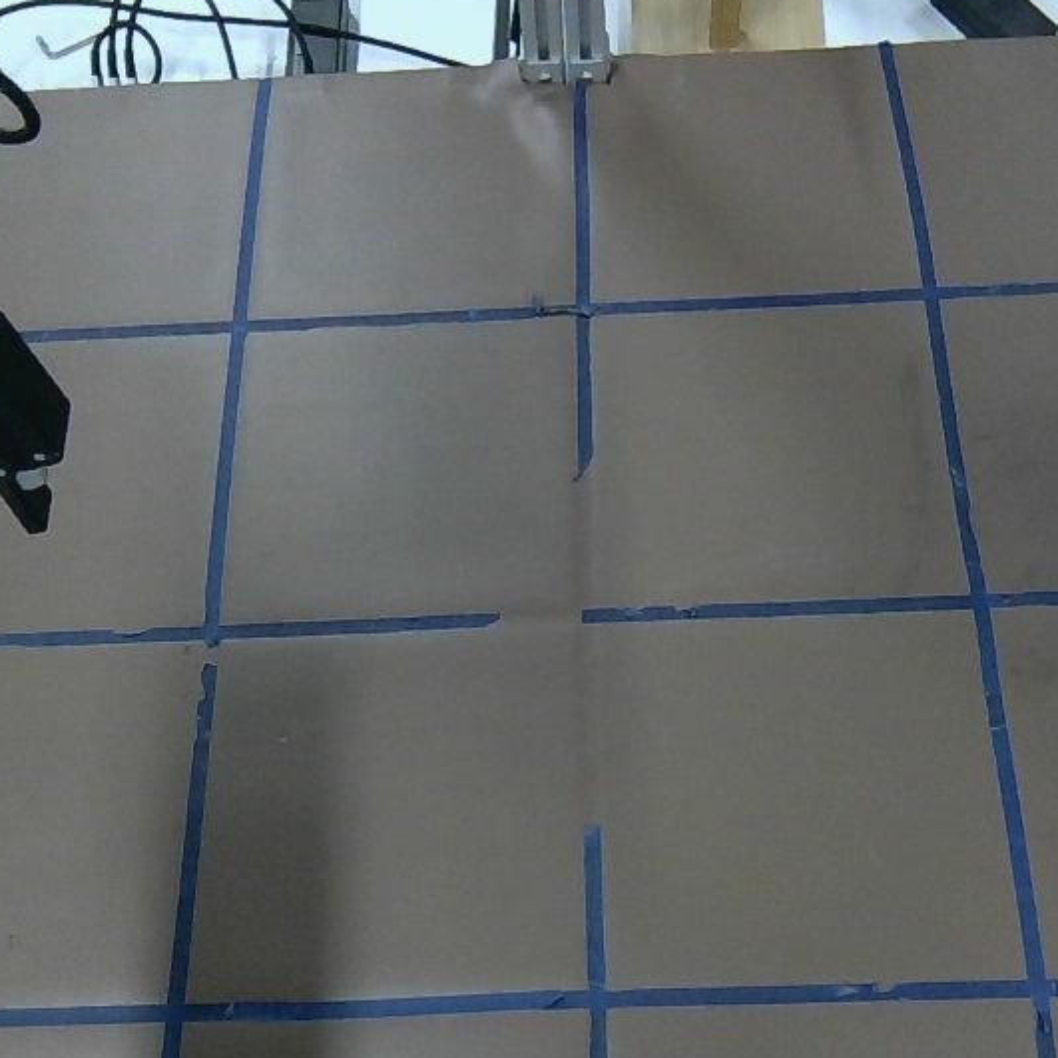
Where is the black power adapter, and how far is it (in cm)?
(981, 2), 115.7 cm
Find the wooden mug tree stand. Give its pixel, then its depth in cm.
(730, 4), 114.2 cm
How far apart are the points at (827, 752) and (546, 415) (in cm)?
30.0
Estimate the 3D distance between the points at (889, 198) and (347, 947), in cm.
64.4
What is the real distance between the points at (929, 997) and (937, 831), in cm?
9.7
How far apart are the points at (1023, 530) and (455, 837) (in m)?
0.41
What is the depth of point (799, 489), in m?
0.91
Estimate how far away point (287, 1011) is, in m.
0.79
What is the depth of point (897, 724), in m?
0.84
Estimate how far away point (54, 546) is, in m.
0.93
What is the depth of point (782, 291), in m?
0.98
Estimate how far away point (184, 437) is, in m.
0.95
